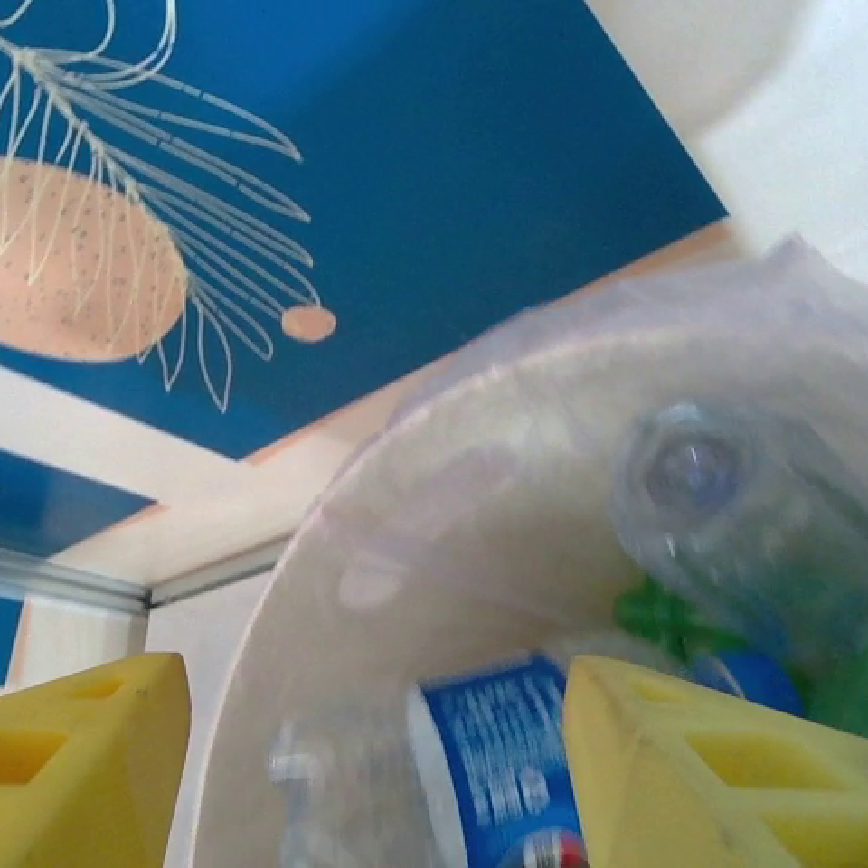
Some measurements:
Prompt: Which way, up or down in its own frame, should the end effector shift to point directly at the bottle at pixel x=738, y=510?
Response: down

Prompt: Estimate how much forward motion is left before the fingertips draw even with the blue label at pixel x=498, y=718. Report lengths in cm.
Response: roughly 7.1 cm

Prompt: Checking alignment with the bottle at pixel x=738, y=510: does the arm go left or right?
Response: right

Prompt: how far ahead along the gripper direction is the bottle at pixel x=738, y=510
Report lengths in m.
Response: roughly 0.078 m

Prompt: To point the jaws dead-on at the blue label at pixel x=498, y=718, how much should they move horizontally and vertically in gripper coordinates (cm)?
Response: 3.4 cm to the right; 8.6 cm down

